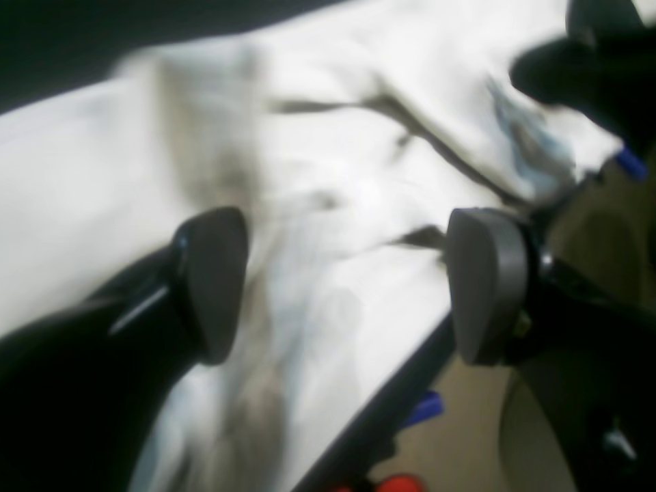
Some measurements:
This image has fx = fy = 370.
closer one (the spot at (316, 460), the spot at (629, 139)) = the spot at (316, 460)
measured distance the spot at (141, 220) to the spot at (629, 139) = 26.7cm
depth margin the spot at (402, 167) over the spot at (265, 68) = 3.4cm
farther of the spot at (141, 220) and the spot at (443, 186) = the spot at (443, 186)
